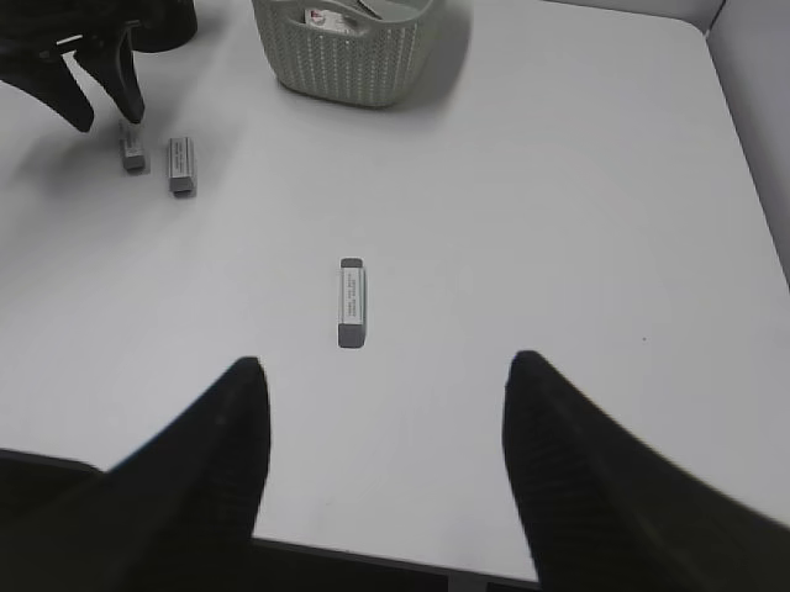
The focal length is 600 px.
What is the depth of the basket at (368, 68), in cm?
50.0
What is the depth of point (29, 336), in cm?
37.2
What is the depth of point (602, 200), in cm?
47.6
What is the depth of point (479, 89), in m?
0.55
